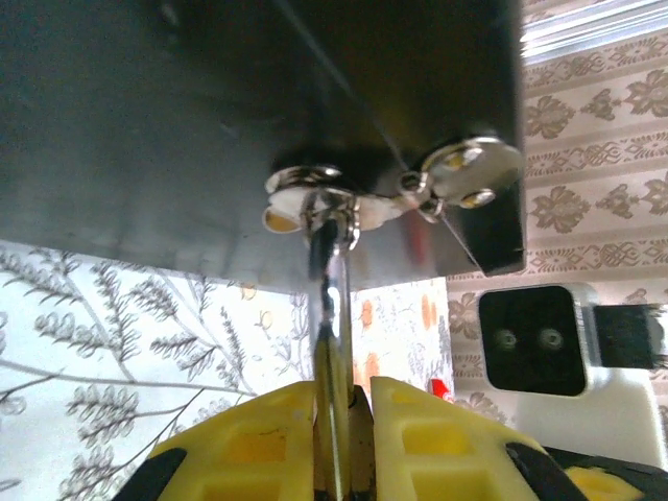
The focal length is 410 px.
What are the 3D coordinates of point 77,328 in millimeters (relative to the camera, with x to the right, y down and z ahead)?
(-62, 18, 96)

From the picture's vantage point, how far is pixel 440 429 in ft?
0.232

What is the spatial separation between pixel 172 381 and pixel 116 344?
0.022m

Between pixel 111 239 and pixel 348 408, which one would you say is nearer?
pixel 348 408

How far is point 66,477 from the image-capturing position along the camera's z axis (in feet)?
0.294

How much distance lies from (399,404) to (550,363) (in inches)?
4.09

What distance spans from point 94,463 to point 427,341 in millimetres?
360

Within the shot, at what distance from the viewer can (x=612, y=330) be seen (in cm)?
14.7

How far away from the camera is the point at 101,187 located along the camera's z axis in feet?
0.222

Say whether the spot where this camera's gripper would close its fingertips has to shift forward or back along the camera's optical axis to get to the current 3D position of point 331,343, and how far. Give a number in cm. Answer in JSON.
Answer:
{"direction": "back", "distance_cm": 2.4}

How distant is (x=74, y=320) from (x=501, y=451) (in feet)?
0.309

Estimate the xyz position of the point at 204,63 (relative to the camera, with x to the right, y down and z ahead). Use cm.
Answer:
(-1.5, -2.1, 4.4)

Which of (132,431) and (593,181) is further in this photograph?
(593,181)

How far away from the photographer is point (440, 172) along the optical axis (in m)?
0.063

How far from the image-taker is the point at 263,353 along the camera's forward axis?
16.2 cm

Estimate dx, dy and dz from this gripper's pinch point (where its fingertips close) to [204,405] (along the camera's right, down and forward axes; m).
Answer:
(-0.045, 0.015, 0.036)

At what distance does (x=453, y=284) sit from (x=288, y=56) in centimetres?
59.6

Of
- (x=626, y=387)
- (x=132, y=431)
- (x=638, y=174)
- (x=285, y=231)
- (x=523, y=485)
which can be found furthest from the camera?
(x=638, y=174)

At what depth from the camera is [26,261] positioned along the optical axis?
0.087m

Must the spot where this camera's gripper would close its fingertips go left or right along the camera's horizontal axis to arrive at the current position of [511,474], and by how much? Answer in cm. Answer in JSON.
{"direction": "right", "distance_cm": 2.2}

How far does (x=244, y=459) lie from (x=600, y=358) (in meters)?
0.135

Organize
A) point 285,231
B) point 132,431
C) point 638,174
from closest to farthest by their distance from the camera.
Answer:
point 285,231 < point 132,431 < point 638,174

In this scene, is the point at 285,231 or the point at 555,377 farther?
the point at 555,377

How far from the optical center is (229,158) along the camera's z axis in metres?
0.062

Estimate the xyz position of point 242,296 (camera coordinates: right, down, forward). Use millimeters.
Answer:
(-36, 17, 154)

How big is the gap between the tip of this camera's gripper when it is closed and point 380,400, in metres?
0.017

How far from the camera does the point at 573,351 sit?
0.148 metres
